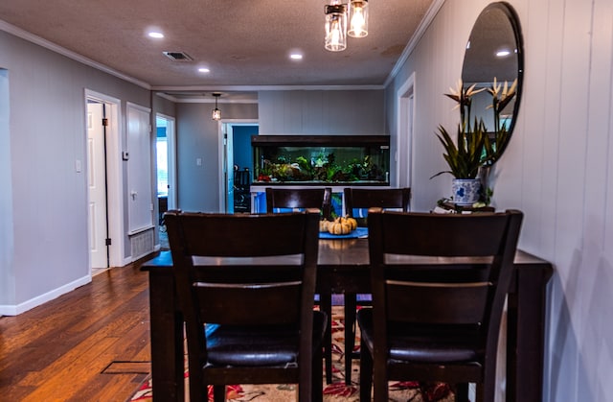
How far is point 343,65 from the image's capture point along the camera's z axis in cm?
435

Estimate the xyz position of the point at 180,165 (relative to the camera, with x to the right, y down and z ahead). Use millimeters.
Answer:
(-2151, -605, 6961)

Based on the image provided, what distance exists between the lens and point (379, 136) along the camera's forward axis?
5176 mm

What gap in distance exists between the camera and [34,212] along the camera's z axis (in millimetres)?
3471

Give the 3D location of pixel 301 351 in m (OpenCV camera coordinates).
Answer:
(-0.02, 0.43, 1.17)

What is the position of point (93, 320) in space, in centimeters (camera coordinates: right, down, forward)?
(-163, 91, 311)

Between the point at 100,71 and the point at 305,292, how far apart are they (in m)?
4.36

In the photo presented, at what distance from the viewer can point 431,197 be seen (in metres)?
2.97

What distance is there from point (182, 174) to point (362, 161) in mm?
3196

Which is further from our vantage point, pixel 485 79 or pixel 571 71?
pixel 485 79

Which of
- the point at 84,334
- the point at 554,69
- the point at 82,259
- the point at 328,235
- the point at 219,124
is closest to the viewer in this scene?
the point at 554,69

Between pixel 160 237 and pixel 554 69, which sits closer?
pixel 554 69

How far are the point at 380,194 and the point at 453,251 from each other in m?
1.54

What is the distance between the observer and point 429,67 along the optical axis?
3027mm

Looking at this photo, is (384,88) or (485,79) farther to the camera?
(384,88)

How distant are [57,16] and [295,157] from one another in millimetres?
3247

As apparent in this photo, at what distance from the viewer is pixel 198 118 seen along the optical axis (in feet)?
22.6

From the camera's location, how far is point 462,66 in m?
2.25

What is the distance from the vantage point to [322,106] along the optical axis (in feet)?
18.1

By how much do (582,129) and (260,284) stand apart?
40.9 inches

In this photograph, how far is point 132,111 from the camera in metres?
5.18

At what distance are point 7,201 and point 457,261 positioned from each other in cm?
347

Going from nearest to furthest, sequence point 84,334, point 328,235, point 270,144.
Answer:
point 328,235 → point 84,334 → point 270,144
